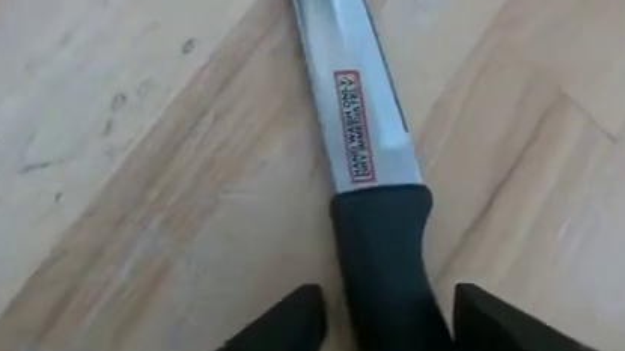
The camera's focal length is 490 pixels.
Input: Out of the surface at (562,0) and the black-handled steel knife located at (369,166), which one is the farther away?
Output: the surface at (562,0)
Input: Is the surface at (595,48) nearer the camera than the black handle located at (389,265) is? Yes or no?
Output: no
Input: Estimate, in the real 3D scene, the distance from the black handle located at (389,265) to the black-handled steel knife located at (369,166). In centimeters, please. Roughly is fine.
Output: 2 cm
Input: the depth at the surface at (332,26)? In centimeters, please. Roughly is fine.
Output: 11 cm
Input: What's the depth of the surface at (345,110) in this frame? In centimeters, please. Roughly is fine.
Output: 10 cm
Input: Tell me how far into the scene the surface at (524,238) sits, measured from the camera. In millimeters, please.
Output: 117 mm
